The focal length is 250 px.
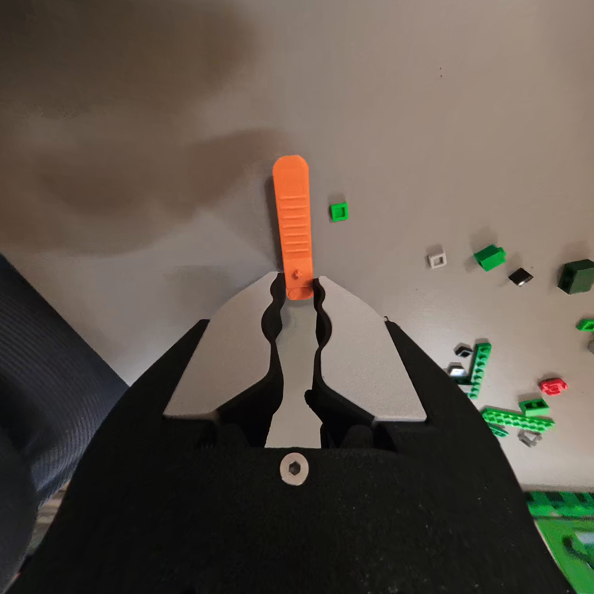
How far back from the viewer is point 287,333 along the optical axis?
0.181 metres

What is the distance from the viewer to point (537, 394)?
7.93 inches

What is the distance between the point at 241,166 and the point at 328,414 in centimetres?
11.2

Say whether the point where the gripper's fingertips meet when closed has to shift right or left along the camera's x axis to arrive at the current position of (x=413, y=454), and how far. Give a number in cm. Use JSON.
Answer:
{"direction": "right", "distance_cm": 2.6}

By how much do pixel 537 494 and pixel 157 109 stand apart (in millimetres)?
532

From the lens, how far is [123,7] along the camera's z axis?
8.9 centimetres

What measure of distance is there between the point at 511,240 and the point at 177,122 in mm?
171

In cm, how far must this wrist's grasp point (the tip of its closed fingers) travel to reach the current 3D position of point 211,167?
7.0

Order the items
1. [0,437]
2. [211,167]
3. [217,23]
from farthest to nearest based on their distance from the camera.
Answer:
[0,437] > [211,167] > [217,23]

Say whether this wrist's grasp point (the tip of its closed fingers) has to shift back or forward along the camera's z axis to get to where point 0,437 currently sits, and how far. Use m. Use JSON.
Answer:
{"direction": "forward", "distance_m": 0.021}

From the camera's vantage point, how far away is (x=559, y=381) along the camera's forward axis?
0.186 metres

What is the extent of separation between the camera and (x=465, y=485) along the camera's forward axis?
51 mm

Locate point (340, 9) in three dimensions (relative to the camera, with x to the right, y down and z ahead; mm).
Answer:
(15, -99, 86)

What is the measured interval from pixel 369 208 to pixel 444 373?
0.084 m

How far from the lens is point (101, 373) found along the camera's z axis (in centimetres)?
23.5

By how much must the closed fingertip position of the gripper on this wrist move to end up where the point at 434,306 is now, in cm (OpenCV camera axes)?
(8.7, 1.6, 1.4)

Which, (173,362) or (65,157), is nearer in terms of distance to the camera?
(173,362)

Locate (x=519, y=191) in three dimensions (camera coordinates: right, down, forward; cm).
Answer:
(10.3, -4.9, 11.5)

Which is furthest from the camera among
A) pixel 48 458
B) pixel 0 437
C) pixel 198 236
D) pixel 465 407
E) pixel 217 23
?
pixel 48 458

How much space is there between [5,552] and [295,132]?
294 mm

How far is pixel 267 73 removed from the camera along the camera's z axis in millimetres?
97

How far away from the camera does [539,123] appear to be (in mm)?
100

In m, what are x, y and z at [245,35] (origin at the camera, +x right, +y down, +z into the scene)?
(-0.019, -0.096, 0.091)

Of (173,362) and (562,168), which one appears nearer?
(173,362)

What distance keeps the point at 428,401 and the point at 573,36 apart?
0.133 metres

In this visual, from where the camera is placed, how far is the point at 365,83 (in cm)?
9.7

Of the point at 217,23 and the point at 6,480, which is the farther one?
the point at 6,480
